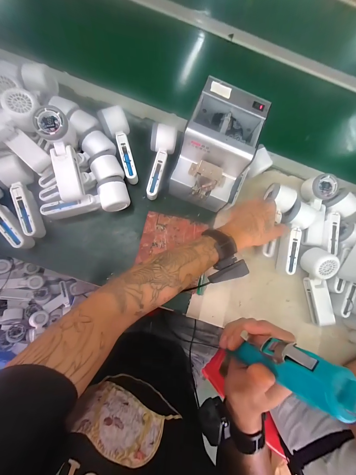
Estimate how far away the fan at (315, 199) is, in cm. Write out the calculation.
Edge pixels: (319, 174), (319, 246)
True size ≈ 16.9 cm
Size in pixels = 246 − 174 = 72 px
Focal length ≈ 190 px
Depth = focal length × true size ÷ size in pixels = 190 × 16.9 ÷ 72 = 44.6 cm
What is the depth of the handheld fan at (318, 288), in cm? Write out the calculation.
Edge pixels: (317, 247), (330, 325)
True size ≈ 17.0 cm
Size in pixels = √((330 − 317)² + (325 − 247)²) = 79 px
Depth = focal length × true size ÷ size in pixels = 190 × 17.0 ÷ 79 = 40.9 cm
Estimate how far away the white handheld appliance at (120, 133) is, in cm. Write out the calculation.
Edge pixels: (105, 108), (137, 182)
True size ≈ 17.9 cm
Size in pixels = √((137 − 105)² + (182 − 108)²) = 81 px
Depth = focal length × true size ÷ size in pixels = 190 × 17.9 ÷ 81 = 42.0 cm
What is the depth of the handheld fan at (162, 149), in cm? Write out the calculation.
Edge pixels: (163, 123), (154, 199)
True size ≈ 17.0 cm
Size in pixels = √((163 − 154)² + (199 − 123)²) = 77 px
Depth = focal length × true size ÷ size in pixels = 190 × 17.0 ÷ 77 = 41.9 cm
